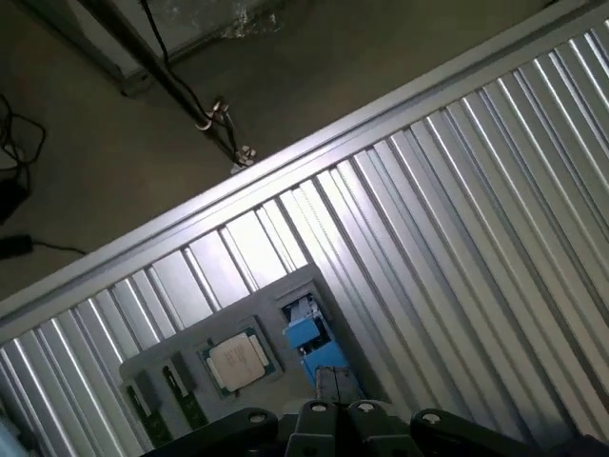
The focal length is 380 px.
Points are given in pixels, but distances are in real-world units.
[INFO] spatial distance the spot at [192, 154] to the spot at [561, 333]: 1104mm
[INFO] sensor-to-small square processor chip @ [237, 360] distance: 323mm
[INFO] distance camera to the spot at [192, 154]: 1205mm
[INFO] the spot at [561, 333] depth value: 344mm
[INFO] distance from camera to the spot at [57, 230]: 1199mm
